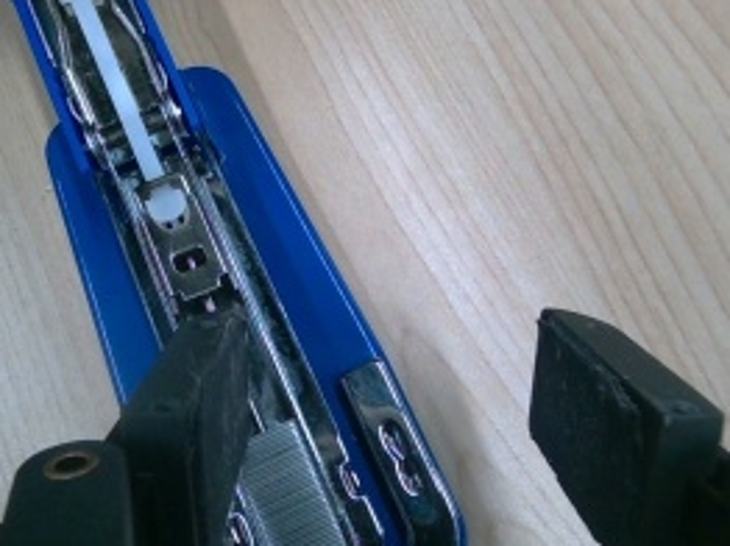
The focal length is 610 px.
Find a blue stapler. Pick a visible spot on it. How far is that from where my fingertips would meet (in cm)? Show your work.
Where the fingertips would meet: pixel (392, 360), depth ≈ 11.2 cm
Blue stapler: pixel (196, 243), depth ≈ 11.7 cm
Ahead = object depth - fingertip depth = 11.7 - 11.2 = 0.5 cm
Right of the fingertips ≈ -3.7 cm
Down from the fingertips ≈ -2.2 cm
Distance = √(ahead² + right² + down²) = √(0.5² + (-3.7)² + (-2.2)²) = 4.3 cm
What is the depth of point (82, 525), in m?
0.058
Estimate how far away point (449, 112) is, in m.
0.155
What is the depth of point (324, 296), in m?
0.132
